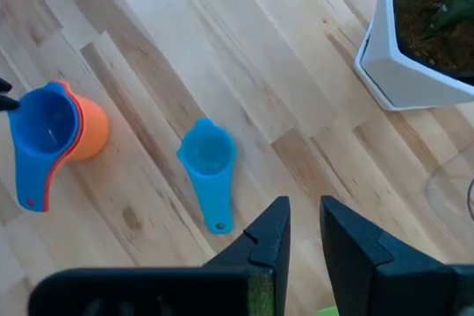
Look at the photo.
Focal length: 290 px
**Question:** If the white pot @ (x=433, y=74) were shoved to the right across the picture, would it head toward the edge or the middle?
**Answer:** The edge

**Question:** Would taping a card over the right half of the image leave the white pot @ (x=433, y=74) mostly uncovered?
**Answer:** No

